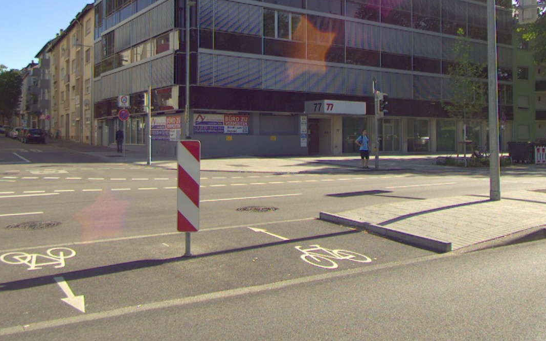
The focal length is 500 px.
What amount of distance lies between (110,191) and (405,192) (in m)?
6.64

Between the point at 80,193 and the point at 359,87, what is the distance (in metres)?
28.8

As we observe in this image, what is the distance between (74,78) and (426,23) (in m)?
34.2

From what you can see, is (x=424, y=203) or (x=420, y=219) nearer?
(x=420, y=219)

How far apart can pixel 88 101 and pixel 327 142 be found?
23043 mm

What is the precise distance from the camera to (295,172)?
1841 centimetres

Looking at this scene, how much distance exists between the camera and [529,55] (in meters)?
51.7

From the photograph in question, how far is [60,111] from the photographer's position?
59.4m

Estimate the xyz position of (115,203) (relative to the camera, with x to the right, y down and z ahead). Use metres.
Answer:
(-3.05, 0.61, 9.60)

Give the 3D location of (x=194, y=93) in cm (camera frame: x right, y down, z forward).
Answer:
(-467, -438, 2918)

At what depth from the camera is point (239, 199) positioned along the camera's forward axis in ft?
33.7

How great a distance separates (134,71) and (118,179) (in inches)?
835

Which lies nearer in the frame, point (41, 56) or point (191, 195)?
point (191, 195)

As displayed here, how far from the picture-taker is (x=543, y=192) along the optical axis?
10638 mm

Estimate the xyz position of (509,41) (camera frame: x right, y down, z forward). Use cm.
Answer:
(2196, -1168, 4824)

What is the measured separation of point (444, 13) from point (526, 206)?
37.8 metres

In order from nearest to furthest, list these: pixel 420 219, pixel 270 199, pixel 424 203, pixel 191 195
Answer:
pixel 191 195 < pixel 420 219 < pixel 424 203 < pixel 270 199

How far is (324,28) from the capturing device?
122 ft

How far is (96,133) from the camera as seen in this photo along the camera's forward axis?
43695mm

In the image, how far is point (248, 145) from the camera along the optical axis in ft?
105

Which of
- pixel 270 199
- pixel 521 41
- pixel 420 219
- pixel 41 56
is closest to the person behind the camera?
pixel 420 219

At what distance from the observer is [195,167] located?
19.2 feet

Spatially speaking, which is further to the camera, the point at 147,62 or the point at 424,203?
the point at 147,62
